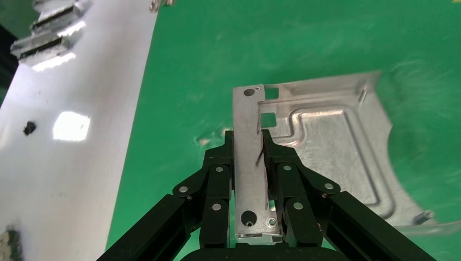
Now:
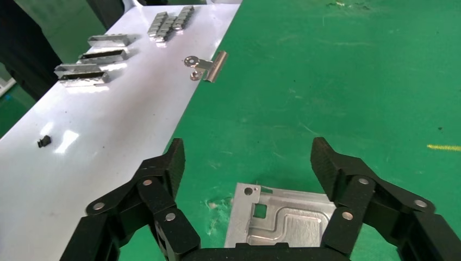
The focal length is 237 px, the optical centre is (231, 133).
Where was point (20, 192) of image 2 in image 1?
[25, 182]
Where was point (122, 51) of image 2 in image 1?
[73, 7]
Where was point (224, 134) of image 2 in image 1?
[199, 60]
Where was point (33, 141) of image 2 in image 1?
[19, 130]
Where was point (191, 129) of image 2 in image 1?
[162, 66]
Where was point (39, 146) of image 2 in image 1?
[26, 134]
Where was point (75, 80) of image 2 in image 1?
[35, 55]
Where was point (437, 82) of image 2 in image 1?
out of view
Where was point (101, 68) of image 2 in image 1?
[59, 34]
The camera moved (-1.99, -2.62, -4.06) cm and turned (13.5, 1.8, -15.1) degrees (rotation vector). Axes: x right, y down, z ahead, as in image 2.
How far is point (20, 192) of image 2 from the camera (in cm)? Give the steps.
Same point in image 1: (25, 182)
Lens distortion: small
Without the rotation = (25, 182) rotated by (-13.5, -1.8, 15.1) degrees = (-14, 183)
Shift in x = -14 - 20 = -34 px
Pixels from centre = -14 - 231 = -245 px
Depth = (focal length · move right - pixels from centre · move ahead) / shift = (237 · (-1.99) - (-245) · (-4.06)) / (-34) = (-471.63 - 994.7) / (-34) = -1466.33 / (-34) = 43.1 cm
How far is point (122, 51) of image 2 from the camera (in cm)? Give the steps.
Same point in image 1: (73, 7)
Lens distortion: small
Without the rotation = (73, 7) rotated by (-13.5, -1.8, 15.1) degrees = (108, 36)
Shift in y = 36 - 51 = -15 px
Pixels from centre = 36 - 133 = -97 px
Depth = (focal length · move down - pixels from centre · move ahead) / shift = (237 · (-2.62) - (-97) · (-4.06)) / (-15) = (-620.94 - 393.82) / (-15) = -1014.76 / (-15) = 67.7 cm
